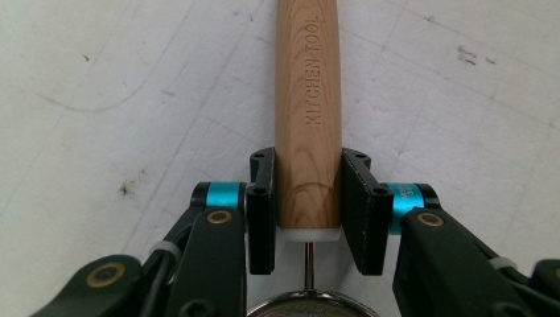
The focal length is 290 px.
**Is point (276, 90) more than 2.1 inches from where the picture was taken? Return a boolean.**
True

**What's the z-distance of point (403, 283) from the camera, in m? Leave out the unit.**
0.07

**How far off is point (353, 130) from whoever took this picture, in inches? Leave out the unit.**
5

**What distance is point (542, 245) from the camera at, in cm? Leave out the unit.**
11

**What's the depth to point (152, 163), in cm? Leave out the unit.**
12

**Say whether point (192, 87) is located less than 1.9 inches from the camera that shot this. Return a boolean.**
False

